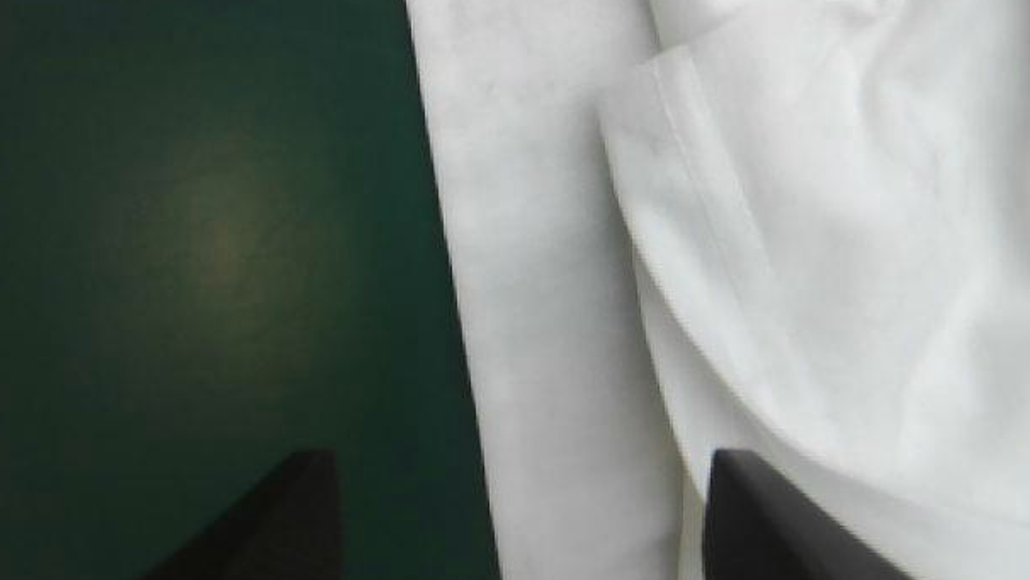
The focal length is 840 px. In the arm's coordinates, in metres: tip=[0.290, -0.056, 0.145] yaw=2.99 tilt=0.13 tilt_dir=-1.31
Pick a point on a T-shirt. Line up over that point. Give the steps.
T-shirt: pixel (799, 227)
Going straight down, the gripper lands at: (540, 362)
Offset right in the image ≈ 0.049 m
Offset up in the image ≈ 0.031 m
Image right, in the arm's axes = (cos(yaw), sin(yaw)) = (cos(2.99), sin(2.99)) = (-0.989, 0.151)
Image up, in the arm's axes = (-sin(yaw), cos(yaw)) = (-0.151, -0.989)
Move = offset right × image right + offset up × image up = 0.049 × (-0.989, 0.151) + 0.031 × (-0.151, -0.989) = (-0.053, -0.023) m
Goal = tip + move = (0.290, -0.056) + (-0.053, -0.023) = (0.237, -0.079) m
Length of the move = √((-0.053)² + (-0.023)²) = 0.058 m
Lined up before the move (within 0.02 m)? 0.058 ≥ 0.02, so no
